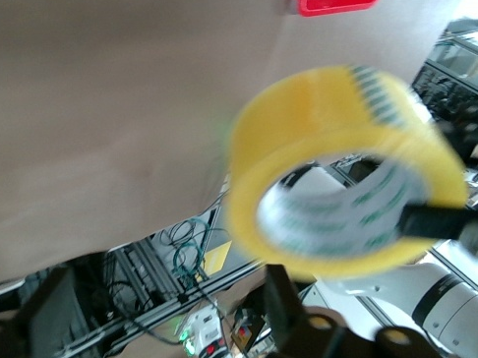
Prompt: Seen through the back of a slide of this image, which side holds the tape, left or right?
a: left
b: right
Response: a

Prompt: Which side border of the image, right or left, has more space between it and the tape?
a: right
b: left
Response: b

